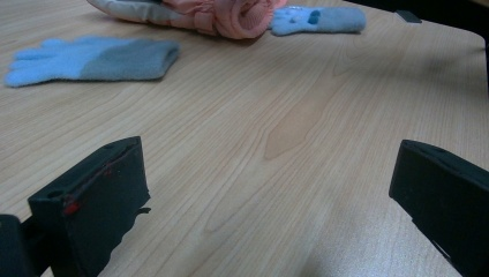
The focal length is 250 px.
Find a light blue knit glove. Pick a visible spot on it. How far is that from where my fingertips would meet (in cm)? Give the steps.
Where the fingertips would meet: pixel (265, 155), depth ≈ 11.4 cm
Light blue knit glove: pixel (295, 19), depth ≈ 31.0 cm
Forward = object depth - fingertip depth = 31.0 - 11.4 = 19.6 cm
Right of the fingertips ≈ 5.4 cm
Down from the fingertips ≈ -15.6 cm
Straight-line distance = sqrt(forward^2 + right^2 + down^2) = sqrt(19.6^2 + 5.4^2 + (-15.6)^2) = 25.6 cm
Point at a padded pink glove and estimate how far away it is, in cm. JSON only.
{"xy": [234, 19], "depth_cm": 24.4}
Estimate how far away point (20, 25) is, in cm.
27.5
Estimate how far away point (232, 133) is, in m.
0.17
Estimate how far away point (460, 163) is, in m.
0.07
